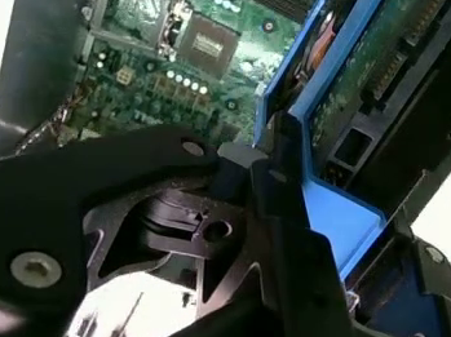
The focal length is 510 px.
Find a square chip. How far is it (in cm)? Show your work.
Pixel: (207, 48)
Endpoints: (184, 35), (232, 57)
Apparent size = √((232 - 184)² + (57 - 35)²) = 53 px
Real size ≈ 4.2 cm
Distance = focal length × real size / apparent size = 510 × 4.2 / 53 = 40.4 cm
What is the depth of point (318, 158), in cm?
14.8
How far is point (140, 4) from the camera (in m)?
0.402
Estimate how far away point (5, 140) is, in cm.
34.5
